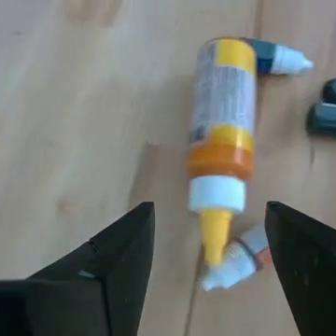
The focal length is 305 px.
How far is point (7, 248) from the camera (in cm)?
16.0
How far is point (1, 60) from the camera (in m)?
0.204
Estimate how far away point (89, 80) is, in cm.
20.0
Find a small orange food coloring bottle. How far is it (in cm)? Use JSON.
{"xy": [238, 261], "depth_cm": 14.4}
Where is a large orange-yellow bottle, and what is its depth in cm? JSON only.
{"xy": [223, 121], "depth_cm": 15.1}
